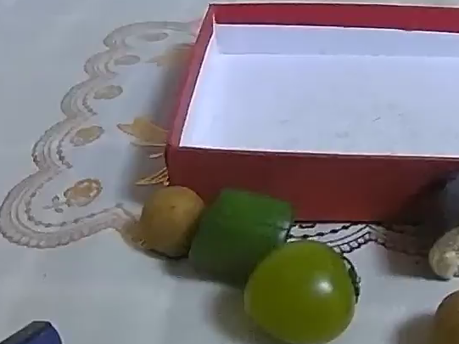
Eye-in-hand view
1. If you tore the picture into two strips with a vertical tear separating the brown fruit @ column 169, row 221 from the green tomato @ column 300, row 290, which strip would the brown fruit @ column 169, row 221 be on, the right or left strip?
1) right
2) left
2
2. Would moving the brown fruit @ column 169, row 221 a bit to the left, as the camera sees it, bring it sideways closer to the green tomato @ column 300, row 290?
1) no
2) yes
1
